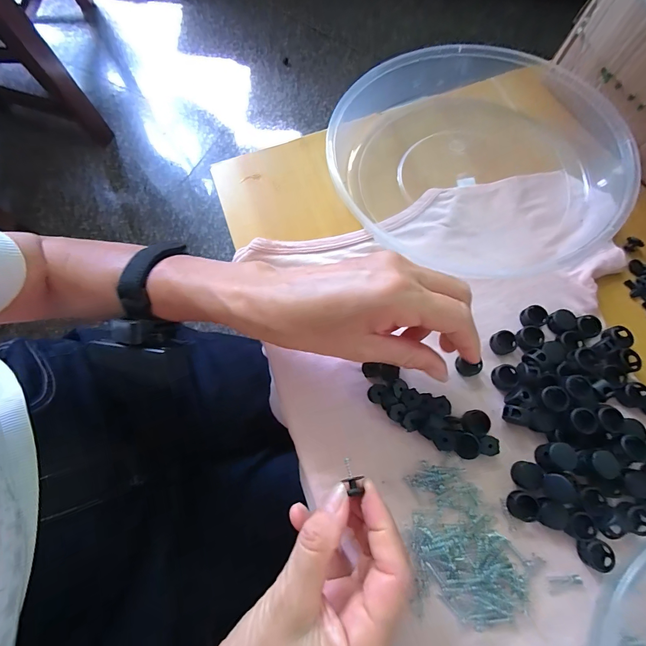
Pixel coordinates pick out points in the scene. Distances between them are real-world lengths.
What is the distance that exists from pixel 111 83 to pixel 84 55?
0.537 ft

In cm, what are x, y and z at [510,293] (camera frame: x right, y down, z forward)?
(15.1, -2.4, 26.6)

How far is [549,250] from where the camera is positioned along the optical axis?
0.270 m

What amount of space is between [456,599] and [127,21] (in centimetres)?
175.5

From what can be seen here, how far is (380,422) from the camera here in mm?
239

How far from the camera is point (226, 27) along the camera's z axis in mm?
1134

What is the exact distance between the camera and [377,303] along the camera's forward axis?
0.555 ft

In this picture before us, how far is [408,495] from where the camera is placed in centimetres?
22.5

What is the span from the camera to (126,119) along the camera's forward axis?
103.3cm

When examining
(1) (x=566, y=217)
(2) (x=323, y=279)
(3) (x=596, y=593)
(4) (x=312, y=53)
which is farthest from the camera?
(4) (x=312, y=53)

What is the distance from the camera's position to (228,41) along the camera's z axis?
3.529ft

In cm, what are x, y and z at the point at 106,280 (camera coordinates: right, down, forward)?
(-16.0, -3.2, 24.7)

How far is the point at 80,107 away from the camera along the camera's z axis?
949mm

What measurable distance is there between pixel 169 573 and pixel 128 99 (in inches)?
50.04

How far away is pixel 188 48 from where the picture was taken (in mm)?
1083

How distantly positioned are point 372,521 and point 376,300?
0.403 feet

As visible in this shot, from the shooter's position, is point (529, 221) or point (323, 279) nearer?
point (323, 279)

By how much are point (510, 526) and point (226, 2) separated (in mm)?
1606

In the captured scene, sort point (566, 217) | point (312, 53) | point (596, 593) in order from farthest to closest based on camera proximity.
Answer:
point (312, 53)
point (566, 217)
point (596, 593)

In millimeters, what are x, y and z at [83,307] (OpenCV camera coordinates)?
(-187, -13, 262)

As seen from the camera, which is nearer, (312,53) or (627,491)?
(627,491)

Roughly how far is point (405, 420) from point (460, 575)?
9.6 centimetres

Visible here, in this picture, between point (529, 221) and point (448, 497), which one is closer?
point (448, 497)
